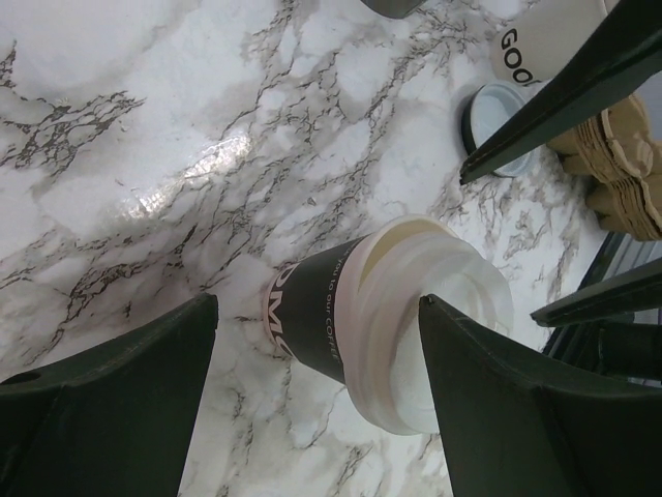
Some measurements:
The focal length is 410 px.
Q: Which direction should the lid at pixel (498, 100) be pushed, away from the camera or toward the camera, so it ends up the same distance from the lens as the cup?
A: toward the camera
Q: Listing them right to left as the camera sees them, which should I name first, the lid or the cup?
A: the lid
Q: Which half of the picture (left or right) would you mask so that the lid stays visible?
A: left
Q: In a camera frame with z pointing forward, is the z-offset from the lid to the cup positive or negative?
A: negative
